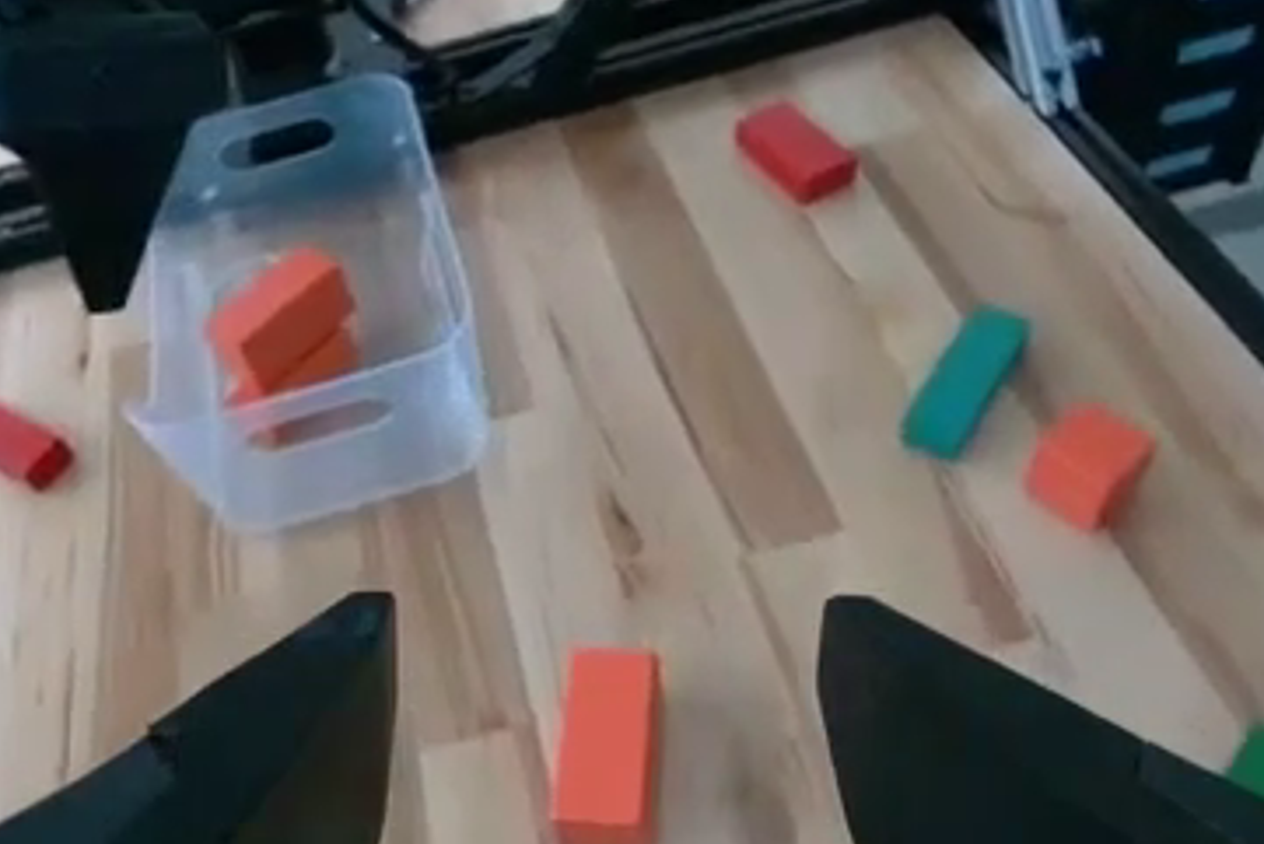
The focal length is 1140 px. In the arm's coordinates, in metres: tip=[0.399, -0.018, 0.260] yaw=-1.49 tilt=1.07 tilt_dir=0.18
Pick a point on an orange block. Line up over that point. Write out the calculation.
Orange block: at (607, 740)
Spot straight below the gripper: below the image
Error right in the image ≈ -0.030 m
Error up in the image ≈ 0.113 m
Image right, in the arm's axes = (cos(yaw), sin(yaw)) = (cos(-1.49), sin(-1.49)) = (0.081, -0.997)
Image up, in the arm's axes = (-sin(yaw), cos(yaw)) = (0.997, 0.081)
Move = error right × image right + error up × image up = -0.030 × (0.081, -0.997) + 0.113 × (0.997, 0.081) = (0.110, 0.039) m
Target = tip + move = (0.399, -0.018) + (0.110, 0.039) = (0.509, 0.021) m
Length of the move = √(0.110² + 0.039²) = 0.117 m
Lined up before the move (within 0.02 m)? 0.117 ≥ 0.02, so no
